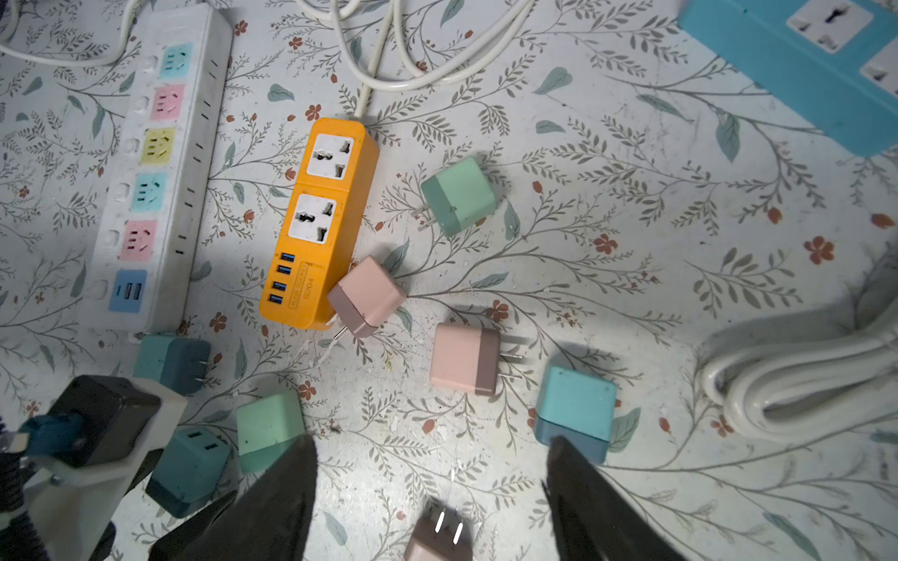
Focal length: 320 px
(1) The mint plug at (459, 193) — how far ahead of the fingertips along the approach axis? Answer in a sentence.
Solution: Ignoring sideways offset, the mint plug at (459, 193) is ahead of the fingertips along the gripper's pointing direction by 170 mm.
(2) you're the gripper. is the pink plug at (464, 357) less than 90 mm from your fingertips? Return a boolean.
Solution: False
(3) How far in front of the tool tip does the teal plug at (575, 407) sit along the gripper's axis, ignoring sideways offset? Answer in a sentence.
Solution: Moving straight along its axis, the tool tip reaches the level of the teal plug at (575, 407) after 78 mm.
(4) What up/down adjustment of the end effector, in its own frame, centers it on the mint plug at (459, 193)? Answer in a sentence.
Solution: To line the gripper up with the mint plug at (459, 193) in its own frame, it must move 35 mm up.
(5) Compute the lateral displacement of the mint plug at (459, 193) from the center of the fingertips. Answer in a sentence.
Solution: The side-to-side move that centers the gripper on the mint plug at (459, 193) is 16 mm right.
